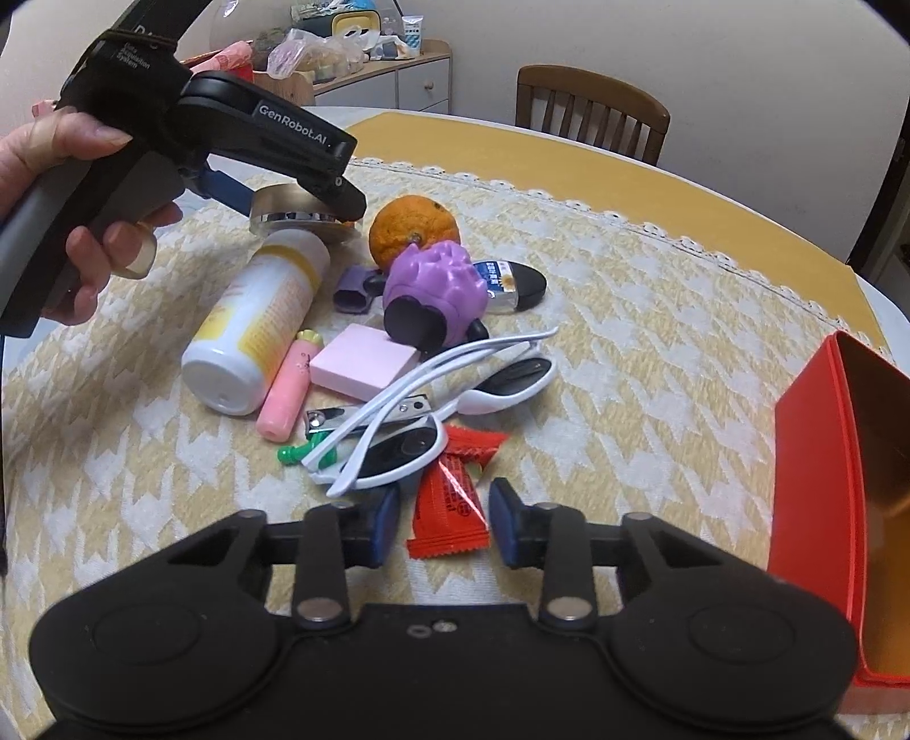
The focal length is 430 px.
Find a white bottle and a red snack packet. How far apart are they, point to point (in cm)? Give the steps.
White bottle: at (232, 361), depth ≈ 16.4 cm
Red snack packet: at (450, 522), depth ≈ 14.7 cm
Difference across the image ≈ 11.0 cm
Depth difference = 16.4 - 14.7 = 1.7 cm
Distance = sqrt(difference across the image^2 + depth difference^2) = sqrt(11.0^2 + 1.7^2) = 11.1 cm
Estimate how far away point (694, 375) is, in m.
0.215
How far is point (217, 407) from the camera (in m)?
0.185
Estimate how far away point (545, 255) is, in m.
0.280
